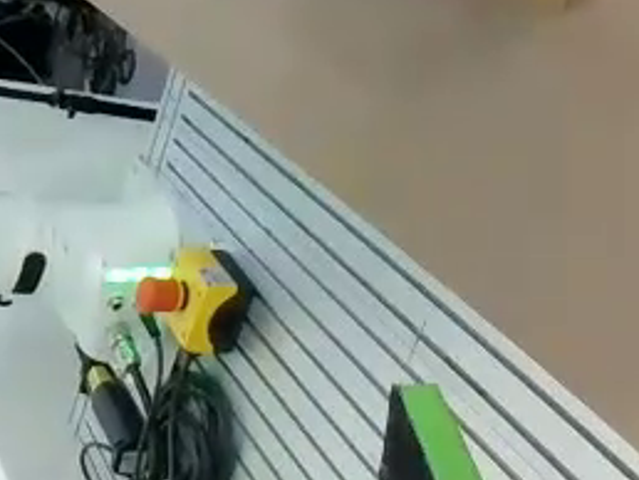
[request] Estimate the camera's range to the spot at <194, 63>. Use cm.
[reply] 72
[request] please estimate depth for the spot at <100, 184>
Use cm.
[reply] 126
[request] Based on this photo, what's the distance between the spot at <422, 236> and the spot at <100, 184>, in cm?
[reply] 86
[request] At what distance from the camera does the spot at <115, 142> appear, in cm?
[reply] 128
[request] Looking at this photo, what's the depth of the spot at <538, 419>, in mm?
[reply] 580
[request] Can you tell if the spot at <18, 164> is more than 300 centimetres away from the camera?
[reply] Nope.
